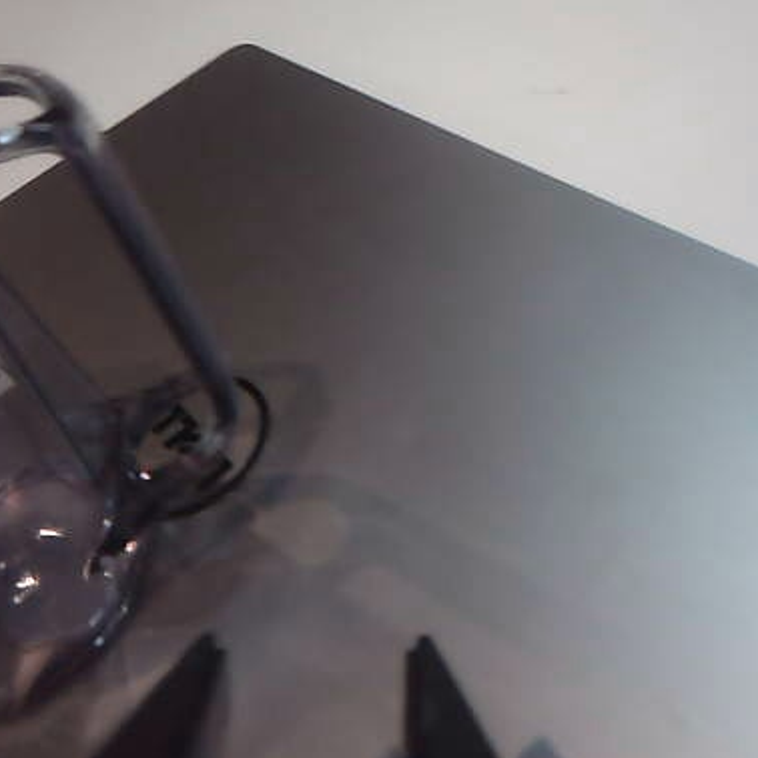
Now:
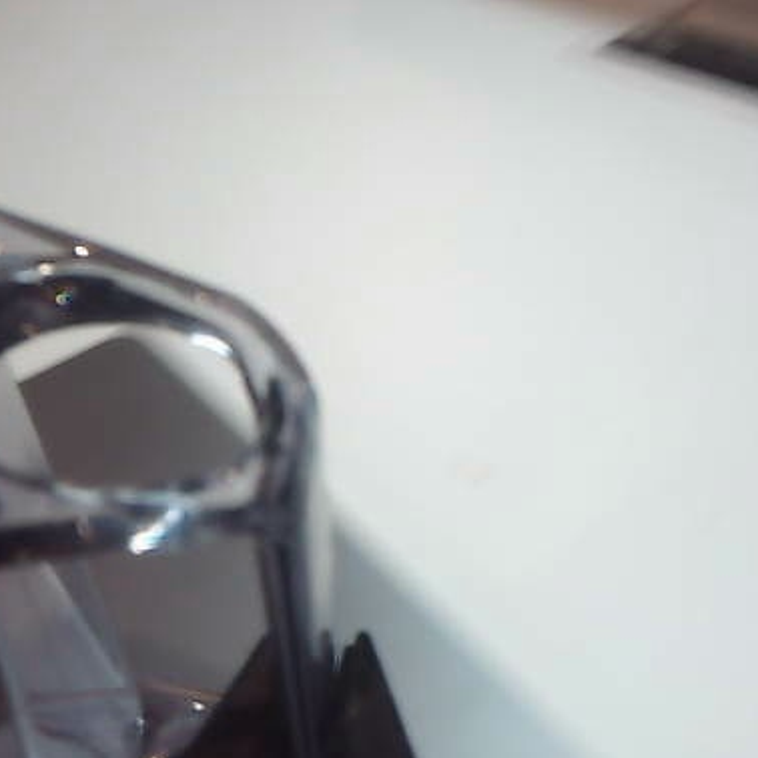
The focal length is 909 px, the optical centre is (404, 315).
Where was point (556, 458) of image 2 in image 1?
[634, 69]
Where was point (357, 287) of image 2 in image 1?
out of view
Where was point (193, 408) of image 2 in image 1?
[304, 84]
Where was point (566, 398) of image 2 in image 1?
[644, 23]
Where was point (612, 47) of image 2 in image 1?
out of view
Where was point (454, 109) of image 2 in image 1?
out of view
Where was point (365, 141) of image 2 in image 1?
out of view
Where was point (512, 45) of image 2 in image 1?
out of view
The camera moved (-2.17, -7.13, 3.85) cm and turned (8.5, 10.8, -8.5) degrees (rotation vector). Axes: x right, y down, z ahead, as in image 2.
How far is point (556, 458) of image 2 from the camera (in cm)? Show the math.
In image 1: (634, 69)
Lens distortion: small
Corrected for the turn = (634, 69) rotated by (-8.5, -10.8, 8.5) degrees = (477, 236)
Shift in y = 236 - 458 = -222 px
Pixels from centre = 236 - 315 = -79 px
Depth = (focal length · move down - pixels from centre · move ahead) / shift = (909 · (-7.13) - (-79) · 3.85) / (-222) = (-6481.17 - (-304.15)) / (-222) = -6177.02 / (-222) = 27.8 cm
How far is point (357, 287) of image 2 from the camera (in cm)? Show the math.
In image 1: out of view, so can't triangulate
Depth ≈ 35.9 cm
